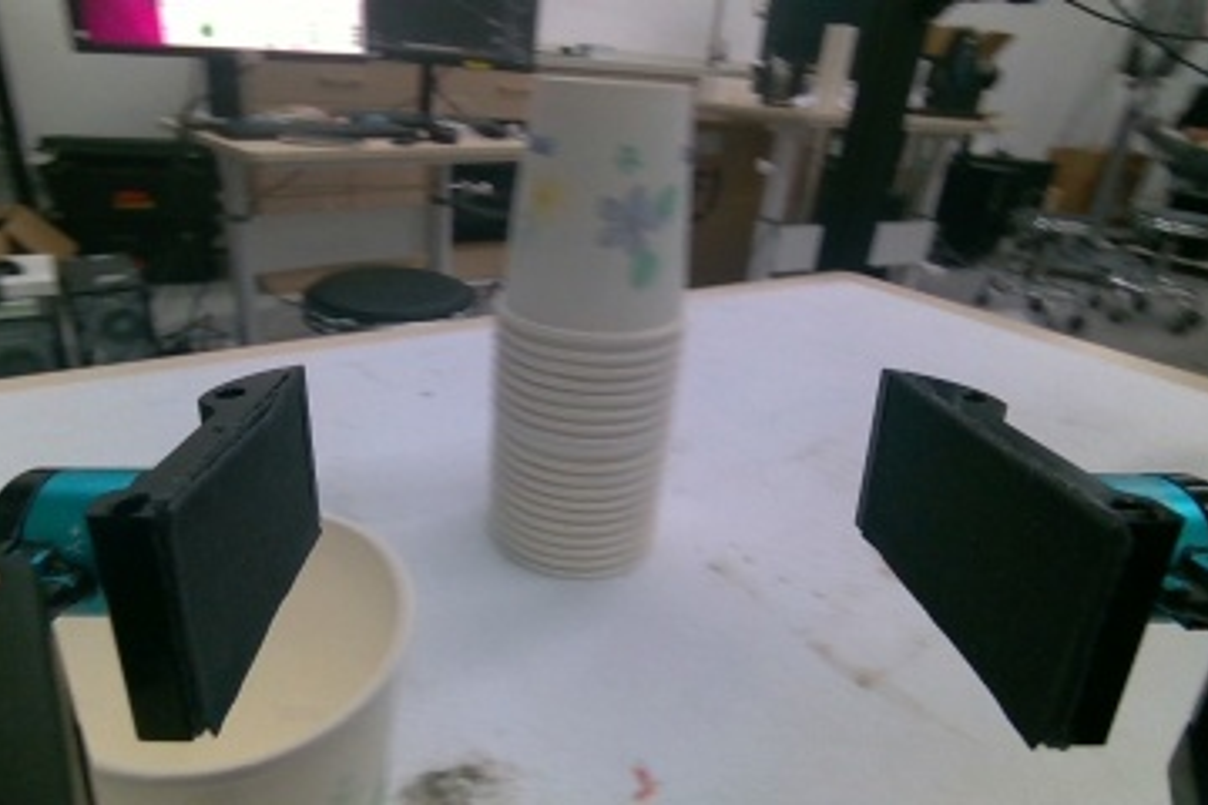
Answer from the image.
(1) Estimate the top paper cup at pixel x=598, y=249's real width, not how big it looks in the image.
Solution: 2.3 in
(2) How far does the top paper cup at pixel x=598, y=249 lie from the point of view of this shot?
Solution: 9.3 in
